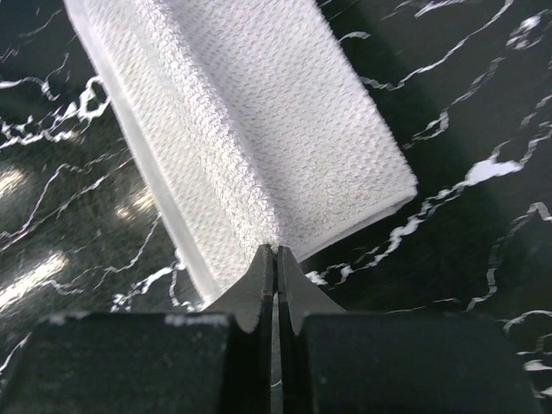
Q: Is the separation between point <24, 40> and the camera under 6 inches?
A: Nope.
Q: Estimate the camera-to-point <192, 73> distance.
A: Point <192, 73> sits about 6.7 inches away.
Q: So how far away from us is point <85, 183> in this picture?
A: It's about 9.1 inches away.
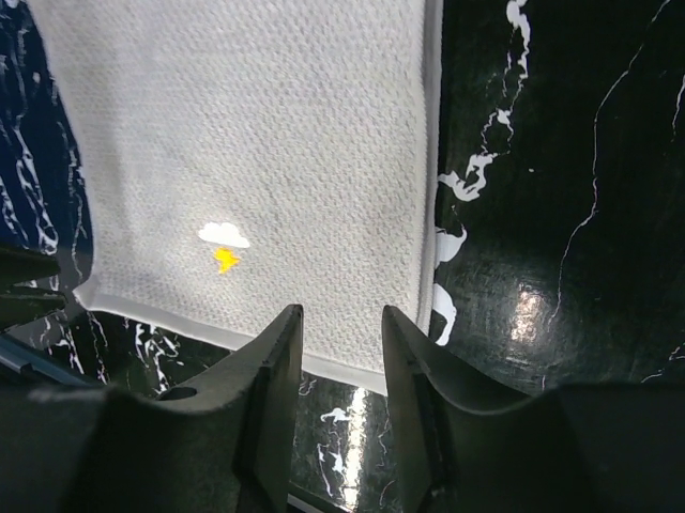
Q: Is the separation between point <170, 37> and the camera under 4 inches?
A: Nope.
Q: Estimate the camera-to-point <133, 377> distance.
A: Point <133, 377> sits about 13.9 inches away.
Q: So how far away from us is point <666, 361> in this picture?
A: It's about 6.6 inches away.
